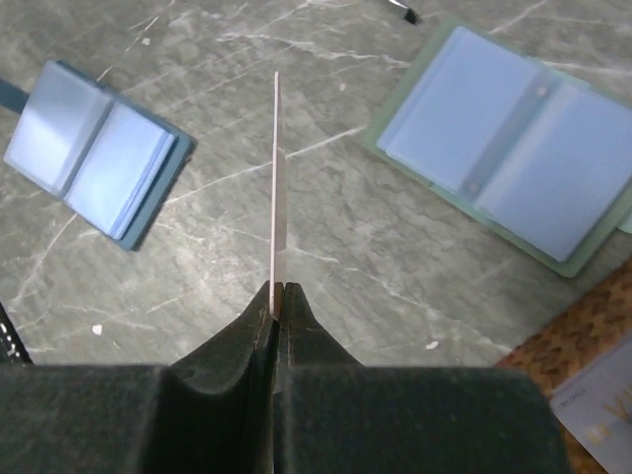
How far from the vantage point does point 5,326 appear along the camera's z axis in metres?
0.382

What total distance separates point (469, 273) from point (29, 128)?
36.9cm

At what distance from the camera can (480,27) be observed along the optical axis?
290mm

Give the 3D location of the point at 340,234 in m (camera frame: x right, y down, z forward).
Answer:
(0.017, -0.002, 0.310)

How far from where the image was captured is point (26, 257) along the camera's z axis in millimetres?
382

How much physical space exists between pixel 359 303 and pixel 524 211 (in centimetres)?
11.9

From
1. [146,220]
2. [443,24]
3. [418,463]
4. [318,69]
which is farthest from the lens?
[146,220]

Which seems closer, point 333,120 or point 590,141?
point 590,141

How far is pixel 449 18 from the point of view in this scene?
299 millimetres

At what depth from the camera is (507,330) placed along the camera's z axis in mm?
278

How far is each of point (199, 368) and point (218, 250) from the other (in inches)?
10.39

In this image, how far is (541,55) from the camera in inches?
11.22

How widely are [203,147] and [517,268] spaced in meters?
0.241

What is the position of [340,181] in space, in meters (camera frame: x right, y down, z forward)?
(0.017, -0.039, 0.312)

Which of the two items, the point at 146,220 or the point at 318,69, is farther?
the point at 146,220

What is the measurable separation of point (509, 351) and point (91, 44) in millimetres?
413

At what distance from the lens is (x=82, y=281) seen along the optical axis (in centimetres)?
36.4

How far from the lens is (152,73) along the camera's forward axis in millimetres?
361

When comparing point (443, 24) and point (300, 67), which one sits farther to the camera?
point (300, 67)

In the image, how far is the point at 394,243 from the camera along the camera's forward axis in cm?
30.0

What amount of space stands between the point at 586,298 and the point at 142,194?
31.0 cm

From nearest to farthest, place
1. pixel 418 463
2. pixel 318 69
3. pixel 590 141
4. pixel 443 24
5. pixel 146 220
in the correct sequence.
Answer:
pixel 418 463 < pixel 590 141 < pixel 443 24 < pixel 318 69 < pixel 146 220

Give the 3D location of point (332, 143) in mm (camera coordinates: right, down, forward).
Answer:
(11, -66, 316)
